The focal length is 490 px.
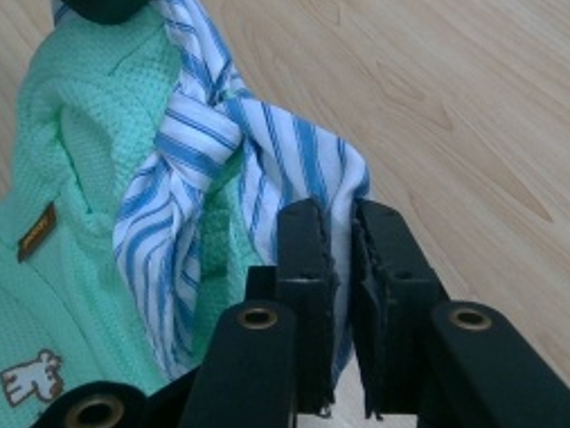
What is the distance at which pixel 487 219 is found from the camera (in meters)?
0.248

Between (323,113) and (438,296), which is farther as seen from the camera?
(323,113)

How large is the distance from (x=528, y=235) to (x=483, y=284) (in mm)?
39

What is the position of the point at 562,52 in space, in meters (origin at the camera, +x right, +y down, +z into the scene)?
(0.177, -0.103, 0.306)

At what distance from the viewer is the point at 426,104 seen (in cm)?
28.1

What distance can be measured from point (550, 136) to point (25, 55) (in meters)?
0.305

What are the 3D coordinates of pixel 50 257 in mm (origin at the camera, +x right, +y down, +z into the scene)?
(-104, 20, 220)

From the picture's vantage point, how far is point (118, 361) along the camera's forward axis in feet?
0.640

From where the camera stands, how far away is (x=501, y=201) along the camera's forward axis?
9.99 inches

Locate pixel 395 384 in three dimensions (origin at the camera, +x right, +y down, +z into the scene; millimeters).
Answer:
(17, 26, 75)

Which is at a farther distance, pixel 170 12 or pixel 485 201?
pixel 485 201

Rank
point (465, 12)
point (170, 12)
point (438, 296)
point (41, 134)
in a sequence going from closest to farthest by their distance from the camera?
point (438, 296)
point (170, 12)
point (41, 134)
point (465, 12)

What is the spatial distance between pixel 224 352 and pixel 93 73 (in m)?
0.099

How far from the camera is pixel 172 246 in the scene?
96 millimetres

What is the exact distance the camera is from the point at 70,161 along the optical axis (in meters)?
0.158

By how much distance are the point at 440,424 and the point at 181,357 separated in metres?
0.054

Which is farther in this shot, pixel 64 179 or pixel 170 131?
pixel 64 179

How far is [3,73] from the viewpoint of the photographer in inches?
10.84

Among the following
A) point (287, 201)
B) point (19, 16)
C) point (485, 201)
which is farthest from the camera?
point (19, 16)

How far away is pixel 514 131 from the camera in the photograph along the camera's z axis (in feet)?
0.904

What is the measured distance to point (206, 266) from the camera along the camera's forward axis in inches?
4.16

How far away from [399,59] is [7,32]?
23.4 centimetres

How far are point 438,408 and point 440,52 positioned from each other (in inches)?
10.82
